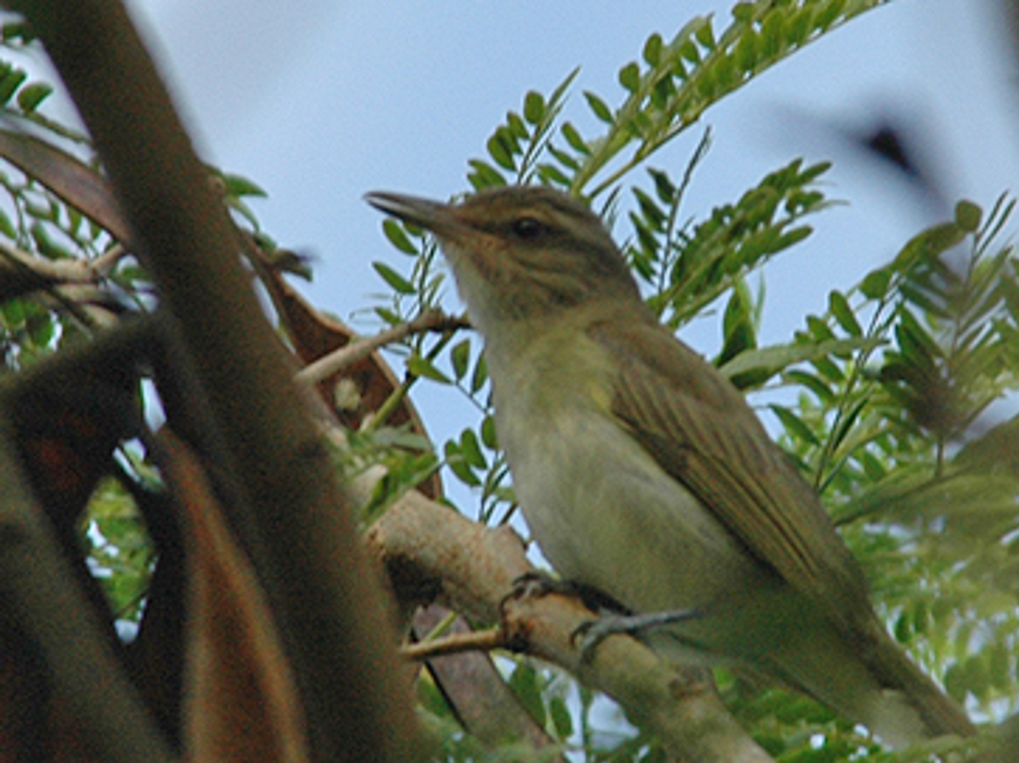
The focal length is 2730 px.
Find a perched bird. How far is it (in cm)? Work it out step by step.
Pixel: (662, 468)
Edge pixels: (381, 192), (893, 739)
Apparent size = √((893 − 381)² + (739 − 192)²) = 749 px
Actual size ≈ 14.3 cm
Distance from the camera = focal length × actual size / apparent size = 2730 × 14.3 / 749 = 52.1 cm
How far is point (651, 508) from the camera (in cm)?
52.2
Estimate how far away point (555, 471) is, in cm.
50.4
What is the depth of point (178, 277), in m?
0.27
